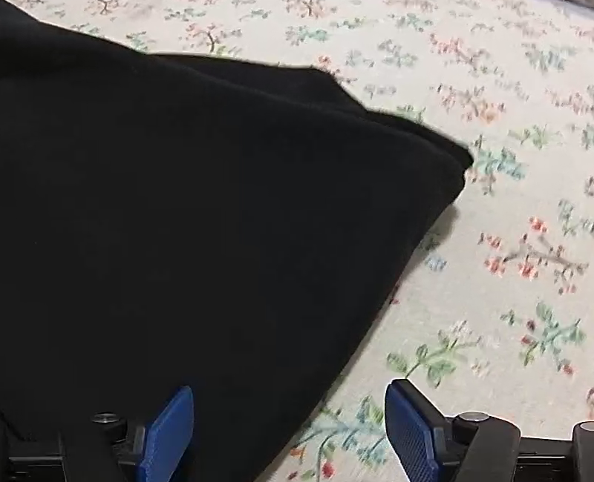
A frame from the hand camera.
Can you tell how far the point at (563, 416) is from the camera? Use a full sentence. Relative to the camera, the point at (563, 416) sits at a depth of 7.7 inches.
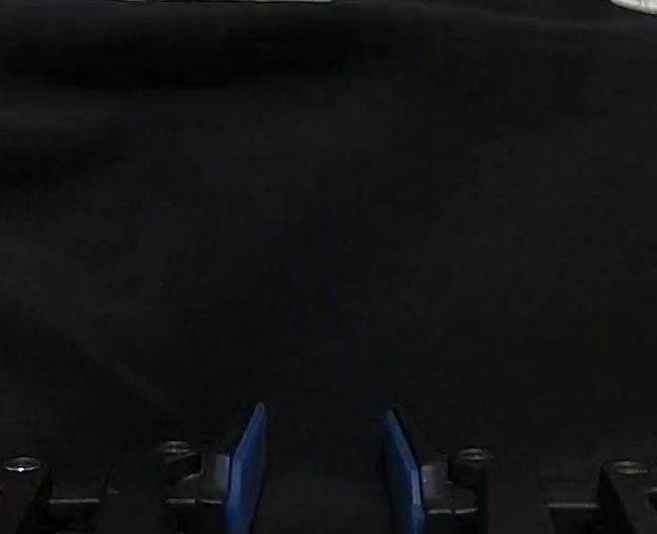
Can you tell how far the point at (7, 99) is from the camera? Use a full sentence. Relative to the camera, the point at (7, 99) sits at a depth of 7.6 inches.
